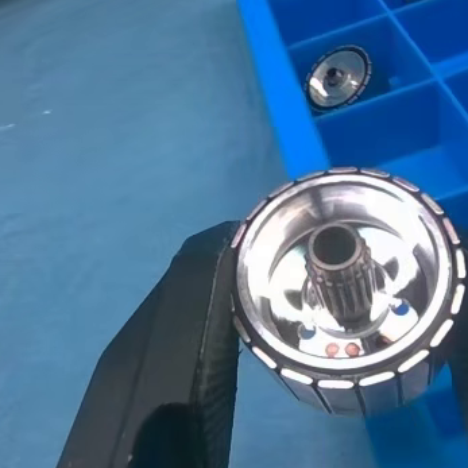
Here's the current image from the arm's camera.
The metal rollers at (347, 286) has a width of 0.036 m.
In camera coordinates, the metal rollers at (347, 286) has a depth of 0.081 m.
